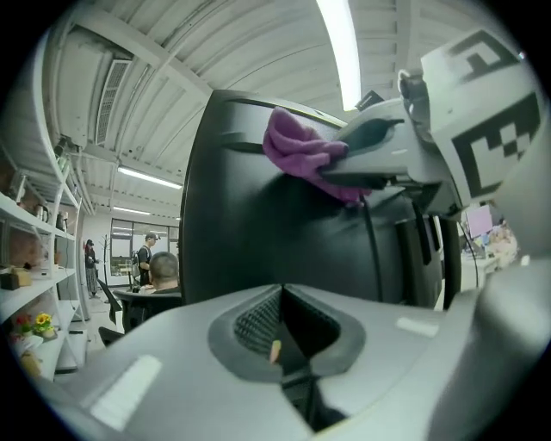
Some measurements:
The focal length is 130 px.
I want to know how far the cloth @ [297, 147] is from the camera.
12.1 cm.
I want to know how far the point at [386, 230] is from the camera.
22.6 cm.
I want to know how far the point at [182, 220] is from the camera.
11.9 cm.
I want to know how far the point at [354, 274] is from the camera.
16.8 cm.
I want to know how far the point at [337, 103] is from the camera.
122.6 cm.
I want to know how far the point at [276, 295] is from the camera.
9.5 cm.
